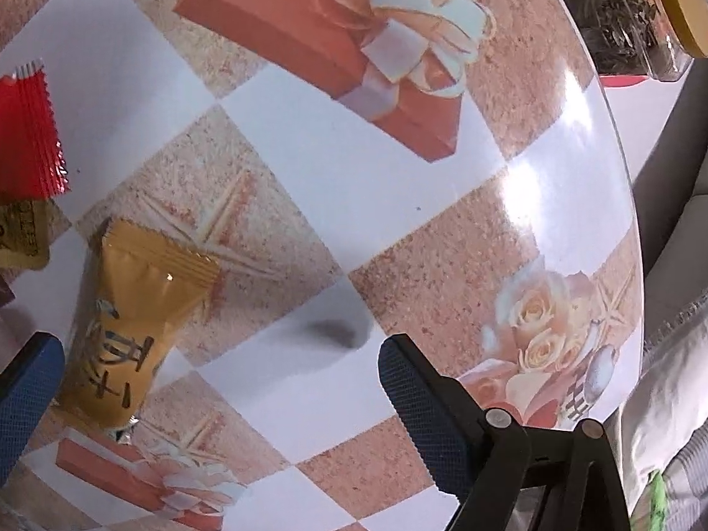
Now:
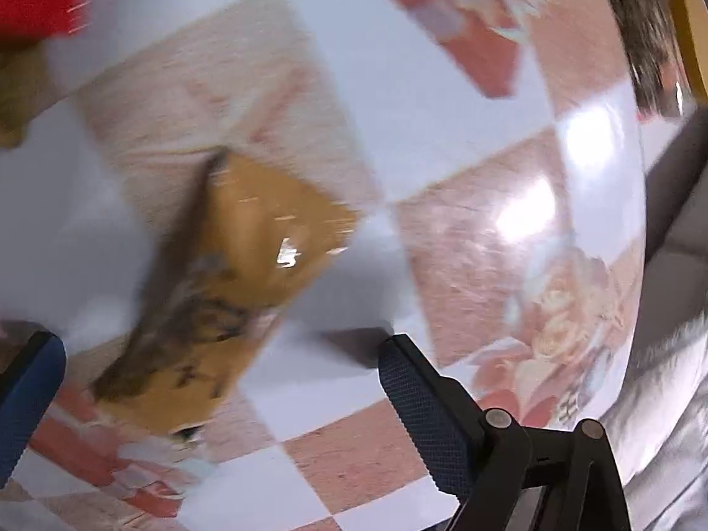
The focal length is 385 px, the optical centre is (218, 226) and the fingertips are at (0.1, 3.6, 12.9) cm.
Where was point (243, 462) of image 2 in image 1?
[268, 482]
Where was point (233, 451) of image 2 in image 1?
[256, 474]
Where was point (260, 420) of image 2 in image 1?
[272, 447]
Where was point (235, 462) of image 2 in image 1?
[260, 483]
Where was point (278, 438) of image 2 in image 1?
[292, 460]
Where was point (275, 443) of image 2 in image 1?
[290, 464]
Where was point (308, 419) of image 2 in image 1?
[314, 444]
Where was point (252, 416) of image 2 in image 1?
[265, 445]
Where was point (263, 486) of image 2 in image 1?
[289, 501]
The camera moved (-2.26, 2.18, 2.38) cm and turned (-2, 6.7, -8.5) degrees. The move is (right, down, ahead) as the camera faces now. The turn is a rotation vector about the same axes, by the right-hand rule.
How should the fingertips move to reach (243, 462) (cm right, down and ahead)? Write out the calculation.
In image 1: (268, 482)
Lens distortion: noticeable, but triangulation still works here
With the camera's turn undone = (268, 482) rotated by (2, -6.7, 8.5) degrees = (186, 464)
Parallax in x = 186 - 243 = -57 px
Pixels from centre = 186 - 218 = -32 px
Depth = (focal length * move right - pixels from centre * move ahead) / parallax = (385 * (-2.26) - (-32) * 2.38) / (-57) = (-870.1 - (-76.16)) / (-57) = -793.94 / (-57) = 13.9 cm
Right of the camera: about 1.1 cm
Down from the camera: about 9.9 cm
From the fingertips = (right, down, depth) - fingertips = (1.1, 9.9, 13.9) - (0.1, 3.6, 12.9) = (1.0, 6.3, 1.0) cm
Would closing now pinch that exact spot? no
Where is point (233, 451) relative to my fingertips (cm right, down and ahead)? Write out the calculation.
In image 1: (256, 474)
Lens distortion: noticeable, but triangulation still works here
With the camera's turn undone = (256, 474) rotated by (2, -6.7, 8.5) degrees = (175, 455)
Parallax in x = 175 - 233 = -58 px
Pixels from centre = 175 - 218 = -43 px
Depth = (focal length * move right - pixels from centre * move ahead) / parallax = (385 * (-2.26) - (-43) * 2.38) / (-58) = (-870.1 - (-102.34)) / (-58) = -767.76 / (-58) = 13.2 cm
Right of the camera: about 0.6 cm
Down from the camera: about 8.8 cm
From the fingertips = (right, down, depth) - fingertips = (0.6, 8.8, 13.2) - (0.1, 3.6, 12.9) = (0.5, 5.2, 0.3) cm
Would closing now pinch that exact spot? no
